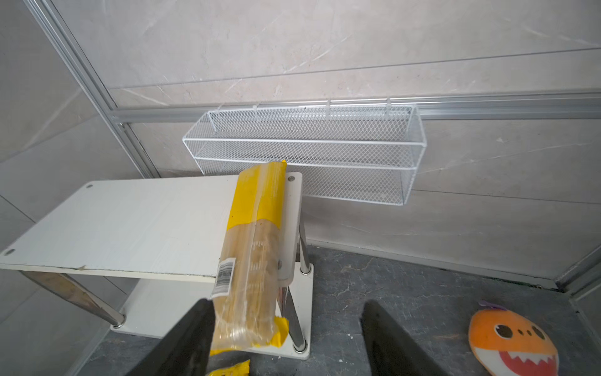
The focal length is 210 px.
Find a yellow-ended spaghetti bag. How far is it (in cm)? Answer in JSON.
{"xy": [245, 290], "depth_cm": 20.4}
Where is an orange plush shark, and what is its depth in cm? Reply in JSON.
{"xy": [514, 349], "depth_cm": 36.7}
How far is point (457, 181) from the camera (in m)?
0.450
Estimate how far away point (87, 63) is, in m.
0.513
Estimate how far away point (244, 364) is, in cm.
44.7
